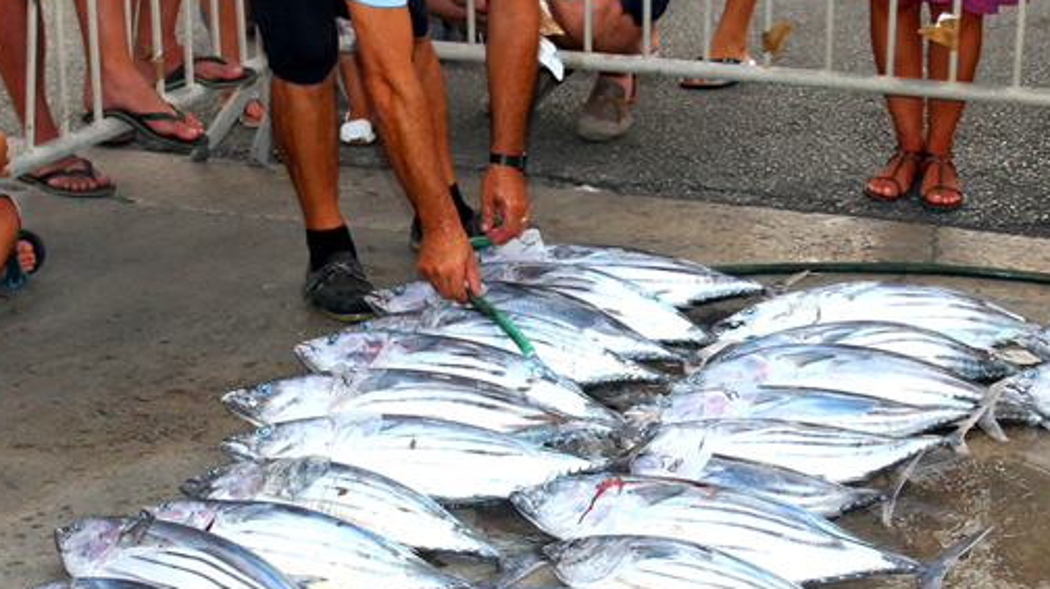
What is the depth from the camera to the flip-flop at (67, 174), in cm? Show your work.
Edges: (19, 178), (116, 189)
True size parallel to the image plane ≈ 30.9 cm
Size in the image = √((116 − 19)² + (189 − 178)²) = 98 px
Focal length ≈ 1800 px
Depth = focal length × true size ÷ size in the image = 1800 × 30.9 ÷ 98 = 567.6 cm
